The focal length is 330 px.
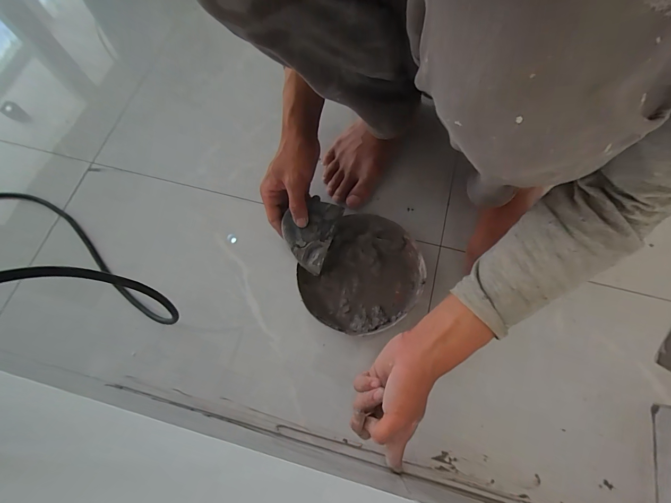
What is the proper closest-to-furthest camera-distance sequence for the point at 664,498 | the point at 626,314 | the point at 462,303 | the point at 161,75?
the point at 462,303, the point at 664,498, the point at 626,314, the point at 161,75

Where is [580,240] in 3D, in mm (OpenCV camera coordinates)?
(212, -9, 287)

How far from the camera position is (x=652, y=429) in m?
0.41

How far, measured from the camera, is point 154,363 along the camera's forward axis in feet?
1.50

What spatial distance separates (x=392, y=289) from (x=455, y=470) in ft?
0.77

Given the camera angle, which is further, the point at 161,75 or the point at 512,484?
the point at 161,75

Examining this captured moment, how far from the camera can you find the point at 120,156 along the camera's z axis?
22.08 inches

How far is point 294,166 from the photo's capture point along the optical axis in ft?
1.37

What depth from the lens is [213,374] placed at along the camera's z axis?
1.472ft

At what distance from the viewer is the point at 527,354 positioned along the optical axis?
45.1 cm

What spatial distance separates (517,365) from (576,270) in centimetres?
20.9

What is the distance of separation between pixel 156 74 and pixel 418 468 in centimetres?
79.8

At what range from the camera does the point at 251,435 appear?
41.5cm

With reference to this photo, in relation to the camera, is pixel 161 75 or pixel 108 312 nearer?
pixel 108 312

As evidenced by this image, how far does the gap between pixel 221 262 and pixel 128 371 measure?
0.19 meters

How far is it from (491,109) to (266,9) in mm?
158

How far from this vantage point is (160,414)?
42.1cm

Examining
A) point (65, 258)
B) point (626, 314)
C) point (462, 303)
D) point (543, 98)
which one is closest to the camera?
point (543, 98)

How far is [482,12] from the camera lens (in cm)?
12.1

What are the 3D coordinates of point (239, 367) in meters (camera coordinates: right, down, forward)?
(-0.131, 0.159, 0.451)

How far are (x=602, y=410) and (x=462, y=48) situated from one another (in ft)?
1.64

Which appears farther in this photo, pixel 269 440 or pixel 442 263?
pixel 442 263

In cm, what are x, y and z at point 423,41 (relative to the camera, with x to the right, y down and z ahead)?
(4.2, -10.0, 15.6)
